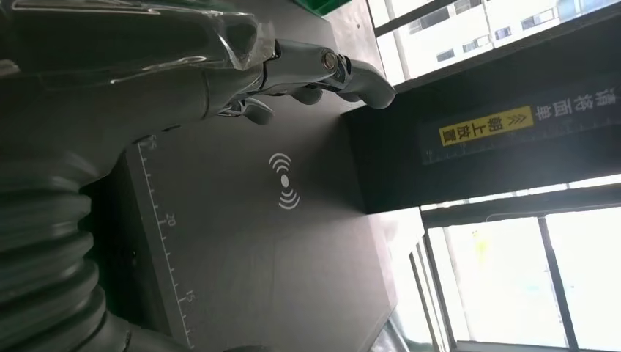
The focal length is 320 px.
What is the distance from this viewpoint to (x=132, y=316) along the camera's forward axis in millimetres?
170

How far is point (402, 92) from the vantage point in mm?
375

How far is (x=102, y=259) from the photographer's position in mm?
169
